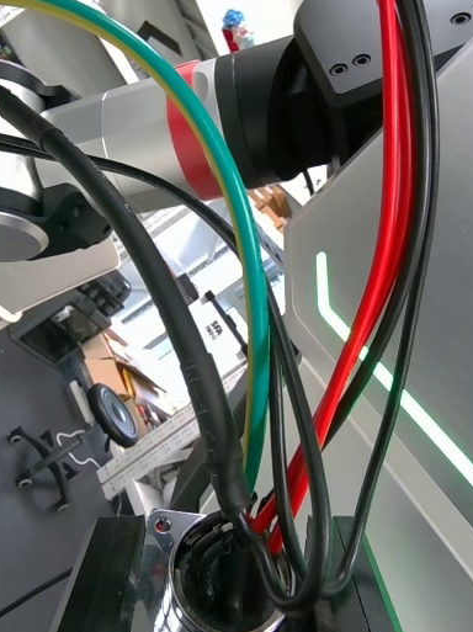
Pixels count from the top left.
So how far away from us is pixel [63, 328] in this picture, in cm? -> 388cm
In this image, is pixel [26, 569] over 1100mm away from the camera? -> Yep
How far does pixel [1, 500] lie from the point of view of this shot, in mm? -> 2447mm
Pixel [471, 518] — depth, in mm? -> 118mm
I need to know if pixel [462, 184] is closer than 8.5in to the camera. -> Yep
